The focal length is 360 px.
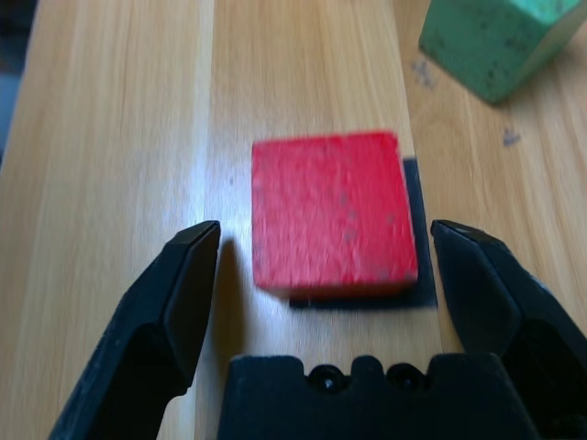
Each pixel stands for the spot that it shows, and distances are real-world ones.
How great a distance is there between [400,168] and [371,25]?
93mm

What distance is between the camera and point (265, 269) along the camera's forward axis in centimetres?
8.7

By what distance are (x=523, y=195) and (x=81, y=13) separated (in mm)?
208

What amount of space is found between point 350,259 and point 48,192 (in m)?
0.128

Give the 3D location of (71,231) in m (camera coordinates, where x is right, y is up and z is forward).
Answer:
(-0.084, -0.004, 0.138)

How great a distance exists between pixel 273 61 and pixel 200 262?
0.310 ft

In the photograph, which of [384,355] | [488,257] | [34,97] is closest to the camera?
[488,257]

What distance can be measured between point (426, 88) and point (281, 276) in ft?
0.332

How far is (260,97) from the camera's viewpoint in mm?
147

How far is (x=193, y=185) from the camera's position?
0.454ft

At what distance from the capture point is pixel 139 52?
6.33 inches

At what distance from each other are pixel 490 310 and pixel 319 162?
5.5cm

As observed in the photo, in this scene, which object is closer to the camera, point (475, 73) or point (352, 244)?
point (352, 244)

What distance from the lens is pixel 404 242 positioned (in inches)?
3.39

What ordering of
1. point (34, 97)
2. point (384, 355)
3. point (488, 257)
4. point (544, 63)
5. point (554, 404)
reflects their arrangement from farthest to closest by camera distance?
1. point (34, 97)
2. point (544, 63)
3. point (384, 355)
4. point (488, 257)
5. point (554, 404)

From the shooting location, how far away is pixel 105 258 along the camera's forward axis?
5.23 inches

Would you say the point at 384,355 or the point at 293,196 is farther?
the point at 384,355

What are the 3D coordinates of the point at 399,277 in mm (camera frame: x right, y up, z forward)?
(26, -13, 84)

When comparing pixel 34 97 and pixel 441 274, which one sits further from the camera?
pixel 34 97

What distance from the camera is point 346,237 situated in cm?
8.8

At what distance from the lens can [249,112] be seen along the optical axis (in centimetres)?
14.5

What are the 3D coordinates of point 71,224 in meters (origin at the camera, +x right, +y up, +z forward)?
(-0.085, -0.002, 0.139)

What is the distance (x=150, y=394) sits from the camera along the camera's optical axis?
7.9 centimetres
